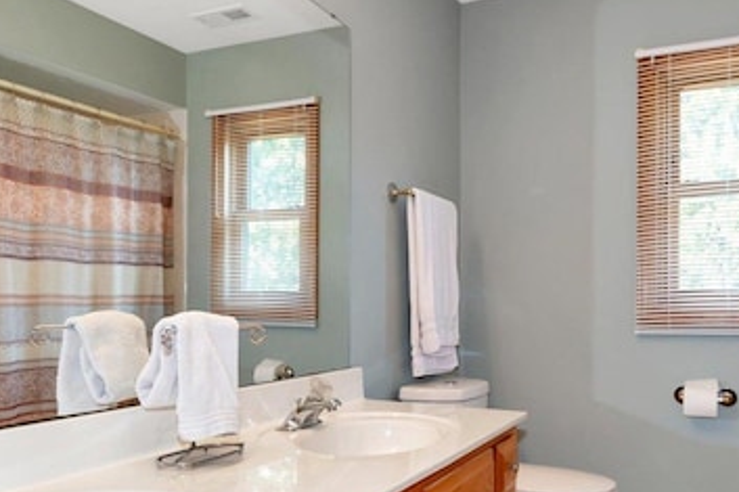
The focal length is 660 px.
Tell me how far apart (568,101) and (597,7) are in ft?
1.27

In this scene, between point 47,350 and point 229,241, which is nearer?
point 47,350

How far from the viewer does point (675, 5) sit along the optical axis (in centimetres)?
259

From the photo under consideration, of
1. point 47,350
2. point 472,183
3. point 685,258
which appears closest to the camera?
point 47,350

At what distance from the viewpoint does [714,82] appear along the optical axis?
247cm

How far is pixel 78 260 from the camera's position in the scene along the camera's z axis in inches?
49.2

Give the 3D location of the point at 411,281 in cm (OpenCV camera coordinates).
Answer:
(15, 13, 233)

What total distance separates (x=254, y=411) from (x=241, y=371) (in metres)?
0.10

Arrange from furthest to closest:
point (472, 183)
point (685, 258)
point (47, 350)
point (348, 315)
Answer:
point (472, 183) → point (685, 258) → point (348, 315) → point (47, 350)

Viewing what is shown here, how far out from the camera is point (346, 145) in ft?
6.75

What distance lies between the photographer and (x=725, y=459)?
2379 mm

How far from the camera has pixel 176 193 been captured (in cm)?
150

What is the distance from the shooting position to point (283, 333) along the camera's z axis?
5.94 feet

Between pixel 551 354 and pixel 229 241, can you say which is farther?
pixel 551 354

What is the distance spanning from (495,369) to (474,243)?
0.55 m

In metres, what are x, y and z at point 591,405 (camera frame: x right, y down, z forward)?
(0.90, 0.65, 2.60)

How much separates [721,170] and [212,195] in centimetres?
189

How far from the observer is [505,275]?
2.81 metres

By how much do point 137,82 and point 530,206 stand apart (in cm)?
180

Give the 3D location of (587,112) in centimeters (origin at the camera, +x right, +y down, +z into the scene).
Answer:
(89, -54, 270)

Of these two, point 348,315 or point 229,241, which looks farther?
point 348,315

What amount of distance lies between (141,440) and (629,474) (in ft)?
6.52

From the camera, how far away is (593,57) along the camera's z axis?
271cm
